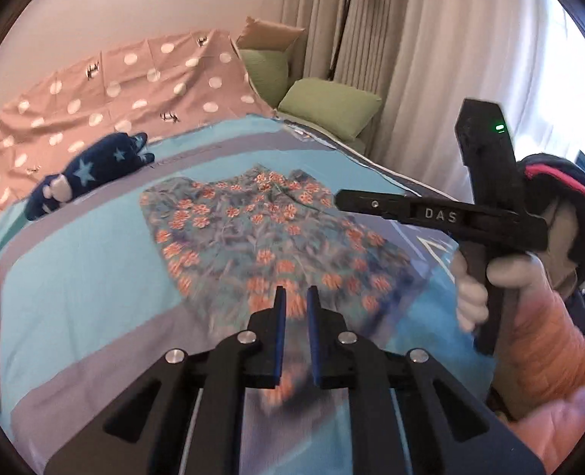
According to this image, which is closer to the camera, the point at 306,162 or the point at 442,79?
the point at 306,162

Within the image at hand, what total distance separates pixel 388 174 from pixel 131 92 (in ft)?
3.70

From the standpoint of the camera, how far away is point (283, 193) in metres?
0.34

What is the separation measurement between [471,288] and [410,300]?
0.355 feet

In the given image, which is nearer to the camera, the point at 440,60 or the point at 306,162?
the point at 306,162

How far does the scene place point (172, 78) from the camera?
792mm

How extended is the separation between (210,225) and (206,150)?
0.943 ft

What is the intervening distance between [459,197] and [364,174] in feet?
2.67

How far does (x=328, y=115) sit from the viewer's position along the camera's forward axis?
39.66 inches

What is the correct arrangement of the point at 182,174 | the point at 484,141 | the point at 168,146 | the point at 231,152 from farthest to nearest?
the point at 168,146
the point at 231,152
the point at 182,174
the point at 484,141

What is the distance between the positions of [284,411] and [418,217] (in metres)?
0.16

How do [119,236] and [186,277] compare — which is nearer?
[186,277]

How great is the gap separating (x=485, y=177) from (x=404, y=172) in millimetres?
1220

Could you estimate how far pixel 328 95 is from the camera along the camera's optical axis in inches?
40.71

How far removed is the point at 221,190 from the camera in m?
0.34

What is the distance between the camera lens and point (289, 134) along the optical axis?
27.41 inches

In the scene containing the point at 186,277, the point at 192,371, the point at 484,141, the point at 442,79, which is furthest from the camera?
the point at 442,79

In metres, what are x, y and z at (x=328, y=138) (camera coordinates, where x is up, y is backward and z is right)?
(0.388, -0.859, 0.140)

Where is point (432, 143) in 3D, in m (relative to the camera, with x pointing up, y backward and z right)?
(0.482, -0.985, 0.721)

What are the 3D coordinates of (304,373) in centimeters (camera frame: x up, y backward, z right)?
(-10.4, -15.8, 0.9)

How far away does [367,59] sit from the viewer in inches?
37.09

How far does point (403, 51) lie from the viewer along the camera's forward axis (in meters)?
0.81

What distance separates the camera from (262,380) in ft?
0.21
